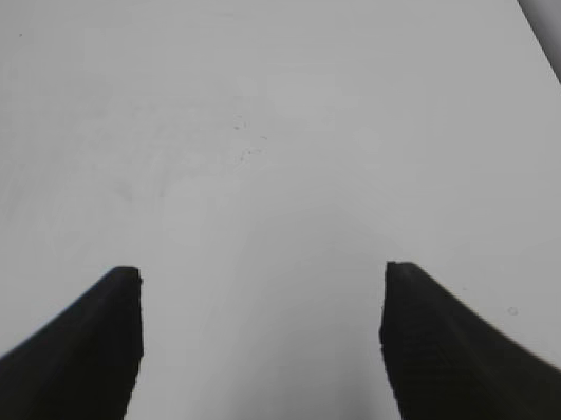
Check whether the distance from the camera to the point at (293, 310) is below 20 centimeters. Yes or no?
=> No
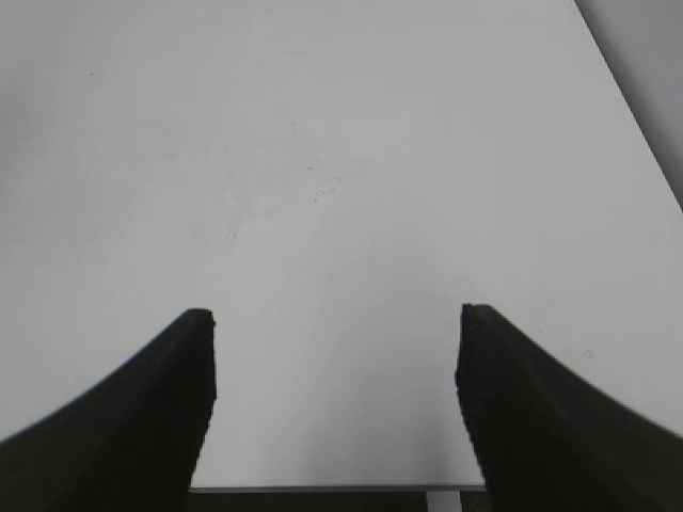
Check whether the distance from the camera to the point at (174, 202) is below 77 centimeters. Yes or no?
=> Yes
